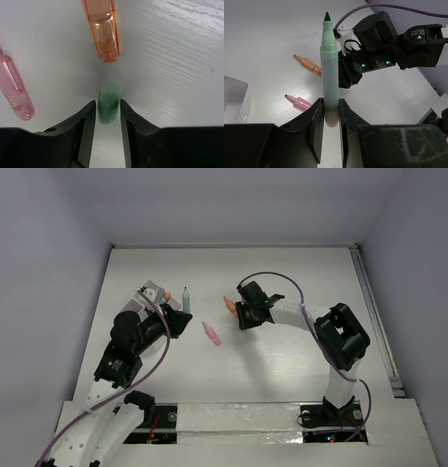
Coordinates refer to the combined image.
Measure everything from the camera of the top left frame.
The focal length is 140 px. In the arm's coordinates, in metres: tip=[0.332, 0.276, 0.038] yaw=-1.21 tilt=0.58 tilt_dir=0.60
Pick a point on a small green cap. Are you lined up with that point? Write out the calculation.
Small green cap: pixel (108, 105)
Spot straight below the gripper: (108, 102)
Offset right in the picture ~ 0.001 m
Offset up in the picture ~ -0.004 m
Picture right, in the arm's axes = (cos(yaw), sin(yaw)) = (cos(-1.21), sin(-1.21)) = (0.353, -0.936)
Picture up, in the arm's axes = (-sin(yaw), cos(yaw)) = (0.936, 0.353)
Move = offset right * picture right + offset up * picture up = 0.001 * (0.353, -0.936) + (-0.004) * (0.936, 0.353) = (-0.003, -0.002) m
Goal = tip + move = (0.332, 0.276) + (-0.003, -0.002) = (0.329, 0.274) m
Length of the move = sqrt((-0.003)**2 + (-0.002)**2) = 0.004 m
Lined up (within 0.02 m)? 0.004 < 0.02, so yes
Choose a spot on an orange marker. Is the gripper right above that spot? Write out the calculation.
Orange marker: pixel (103, 29)
Spot straight below the gripper: (108, 102)
Offset right in the picture ~ -0.002 m
Offset up in the picture ~ 0.074 m
Picture right, in the arm's axes = (cos(yaw), sin(yaw)) = (cos(-1.21), sin(-1.21)) = (0.353, -0.936)
Picture up, in the arm's axes = (-sin(yaw), cos(yaw)) = (0.936, 0.353)
Move = offset right * picture right + offset up * picture up = -0.002 * (0.353, -0.936) + 0.074 * (0.936, 0.353) = (0.069, 0.028) m
Goal = tip + move = (0.332, 0.276) + (0.069, 0.028) = (0.401, 0.304) m
Length of the move = sqrt(0.069**2 + 0.028**2) = 0.074 m
Lined up (within 0.02 m)? 0.074 >= 0.02, so no
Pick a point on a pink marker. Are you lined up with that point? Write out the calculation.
Pink marker: pixel (15, 91)
Spot straight below the gripper: (108, 102)
Offset right in the picture ~ -0.115 m
Offset up in the picture ~ 0.007 m
Picture right, in the arm's axes = (cos(yaw), sin(yaw)) = (cos(-1.21), sin(-1.21)) = (0.353, -0.936)
Picture up, in the arm's axes = (-sin(yaw), cos(yaw)) = (0.936, 0.353)
Move = offset right * picture right + offset up * picture up = -0.115 * (0.353, -0.936) + 0.007 * (0.936, 0.353) = (-0.034, 0.110) m
Goal = tip + move = (0.332, 0.276) + (-0.034, 0.110) = (0.298, 0.386) m
Length of the move = sqrt((-0.034)**2 + 0.110**2) = 0.115 m
Lined up (within 0.02 m)? 0.115 >= 0.02, so no
